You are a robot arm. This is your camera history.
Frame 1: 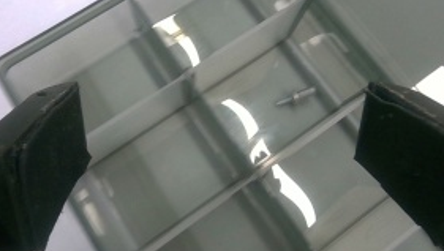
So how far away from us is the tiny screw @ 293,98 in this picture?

Approx. 17.9 centimeters.

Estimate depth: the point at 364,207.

Approx. 17.3 centimeters.

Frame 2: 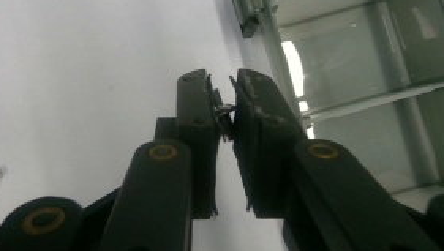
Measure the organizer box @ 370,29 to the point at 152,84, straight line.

Approx. 11.4 centimeters.

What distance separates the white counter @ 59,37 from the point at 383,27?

Approx. 16.8 centimeters.

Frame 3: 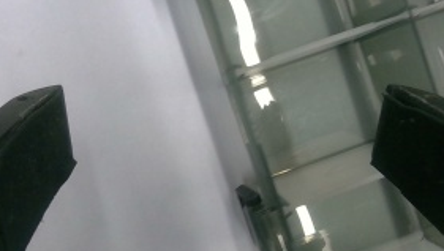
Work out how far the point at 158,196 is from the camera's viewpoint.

Approx. 15.5 centimeters.

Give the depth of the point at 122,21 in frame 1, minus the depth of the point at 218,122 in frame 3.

2.7 centimeters.

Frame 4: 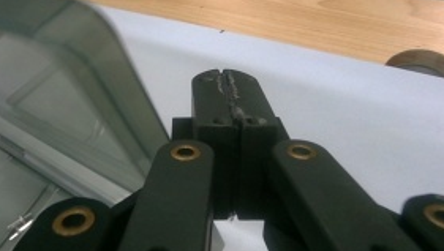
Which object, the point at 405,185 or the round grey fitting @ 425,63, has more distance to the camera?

The round grey fitting @ 425,63.

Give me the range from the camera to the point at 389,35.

Approx. 27.8 centimeters.

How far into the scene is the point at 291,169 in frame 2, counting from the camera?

Approx. 7.8 centimeters.

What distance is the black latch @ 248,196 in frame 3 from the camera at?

Approx. 13.3 centimeters.

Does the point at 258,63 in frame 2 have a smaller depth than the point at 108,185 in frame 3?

No.

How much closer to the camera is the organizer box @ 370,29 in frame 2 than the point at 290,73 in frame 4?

7.6 centimeters.

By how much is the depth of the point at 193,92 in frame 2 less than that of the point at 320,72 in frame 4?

15.2 centimeters.

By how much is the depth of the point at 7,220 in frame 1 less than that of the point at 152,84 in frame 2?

11.3 centimeters.

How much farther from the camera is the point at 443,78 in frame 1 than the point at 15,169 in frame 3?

12.0 centimeters.

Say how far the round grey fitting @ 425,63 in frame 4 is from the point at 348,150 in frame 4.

Approx. 10.6 centimeters.

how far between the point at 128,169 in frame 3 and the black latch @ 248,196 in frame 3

Approx. 5.6 centimeters.

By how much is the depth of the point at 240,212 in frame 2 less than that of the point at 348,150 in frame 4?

3.3 centimeters.

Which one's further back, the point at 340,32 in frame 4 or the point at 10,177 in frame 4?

The point at 340,32 in frame 4.

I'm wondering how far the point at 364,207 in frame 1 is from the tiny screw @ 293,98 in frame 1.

Approx. 6.3 centimeters.

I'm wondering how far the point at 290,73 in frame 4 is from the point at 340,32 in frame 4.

Approx. 7.7 centimeters.

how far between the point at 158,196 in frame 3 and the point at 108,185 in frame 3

Approx. 2.3 centimeters.

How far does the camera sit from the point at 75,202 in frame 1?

Approx. 16.3 centimeters.

